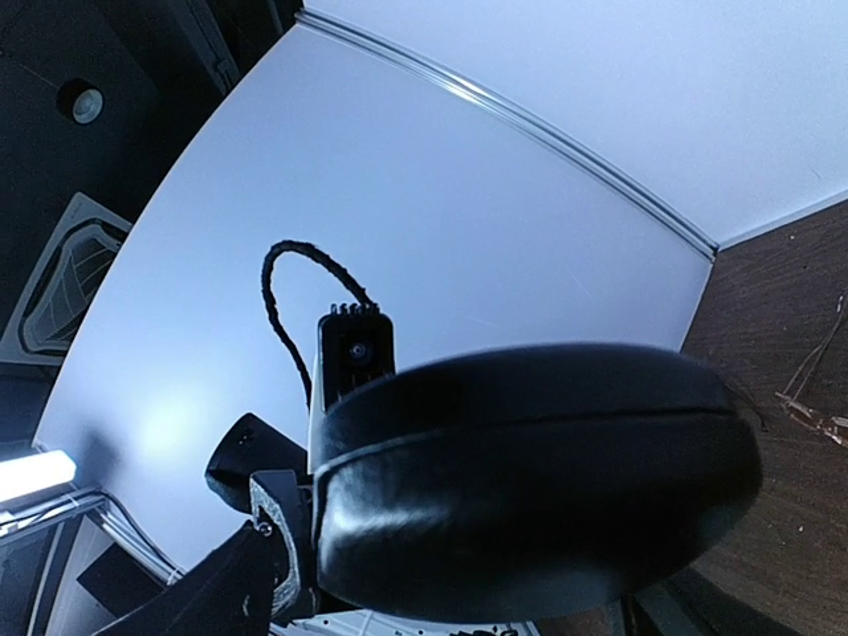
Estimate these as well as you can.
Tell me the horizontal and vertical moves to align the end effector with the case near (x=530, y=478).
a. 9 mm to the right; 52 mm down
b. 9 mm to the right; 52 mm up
b.

